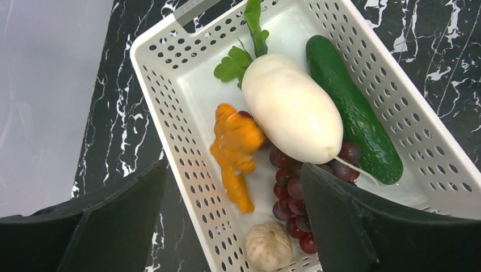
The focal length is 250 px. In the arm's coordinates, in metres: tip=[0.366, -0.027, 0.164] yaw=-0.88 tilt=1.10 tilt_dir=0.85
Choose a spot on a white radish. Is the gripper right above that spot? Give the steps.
White radish: at (292, 107)
Where the gripper would land: (270, 177)
Gap right in the image ≈ 0.035 m
Gap up in the image ≈ 0.046 m
Image right, in the arm's axes = (cos(yaw), sin(yaw)) = (cos(-0.88), sin(-0.88)) = (0.637, -0.771)
Image up, in the arm's axes = (-sin(yaw), cos(yaw)) = (0.771, 0.637)
Move = gap right · image right + gap up · image up = 0.035 · (0.637, -0.771) + 0.046 · (0.771, 0.637) = (0.058, 0.002) m
Goal = tip + move = (0.366, -0.027) + (0.058, 0.002) = (0.424, -0.025) m
Distance to move = √(0.058² + 0.002²) = 0.058 m
Lined up (within 0.02 m)? 0.058 ≥ 0.02, so no
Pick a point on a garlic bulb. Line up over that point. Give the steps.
Garlic bulb: at (266, 246)
Where the gripper would land: (270, 177)
Gap right in the image ≈ 0.002 m
Gap up in the image ≈ -0.067 m
Image right, in the arm's axes = (cos(yaw), sin(yaw)) = (cos(-0.88), sin(-0.88)) = (0.637, -0.771)
Image up, in the arm's axes = (-sin(yaw), cos(yaw)) = (0.771, 0.637)
Move = gap right · image right + gap up · image up = 0.002 · (0.637, -0.771) + (-0.067) · (0.771, 0.637) = (-0.050, -0.044) m
Goal = tip + move = (0.366, -0.027) + (-0.050, -0.044) = (0.316, -0.071) m
Distance to move = √((-0.050)² + (-0.044)²) = 0.067 m
Lined up already (within 0.02 m)? 0.067 ≥ 0.02, so no
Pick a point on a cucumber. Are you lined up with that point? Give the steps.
Cucumber: at (351, 107)
Where the gripper would land: (270, 177)
Gap right in the image ≈ 0.085 m
Gap up in the image ≈ 0.061 m
Image right, in the arm's axes = (cos(yaw), sin(yaw)) = (cos(-0.88), sin(-0.88)) = (0.637, -0.771)
Image up, in the arm's axes = (-sin(yaw), cos(yaw)) = (0.771, 0.637)
Move = gap right · image right + gap up · image up = 0.085 · (0.637, -0.771) + 0.061 · (0.771, 0.637) = (0.101, -0.027) m
Goal = tip + move = (0.366, -0.027) + (0.101, -0.027) = (0.467, -0.054) m
Distance to move = √(0.101² + (-0.027)²) = 0.105 m
Lined up (within 0.02 m)? 0.105 ≥ 0.02, so no
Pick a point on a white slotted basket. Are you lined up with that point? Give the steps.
White slotted basket: at (170, 73)
Where the gripper would land: (270, 177)
Gap right in the image ≈ -0.125 m
Gap up in the image ≈ 0.134 m
Image right, in the arm's axes = (cos(yaw), sin(yaw)) = (cos(-0.88), sin(-0.88)) = (0.637, -0.771)
Image up, in the arm's axes = (-sin(yaw), cos(yaw)) = (0.771, 0.637)
Move = gap right · image right + gap up · image up = -0.125 · (0.637, -0.771) + 0.134 · (0.771, 0.637) = (0.024, 0.182) m
Goal = tip + move = (0.366, -0.027) + (0.024, 0.182) = (0.390, 0.155) m
Distance to move = √(0.024² + 0.182²) = 0.184 m
Lined up (within 0.02 m)? 0.184 ≥ 0.02, so no
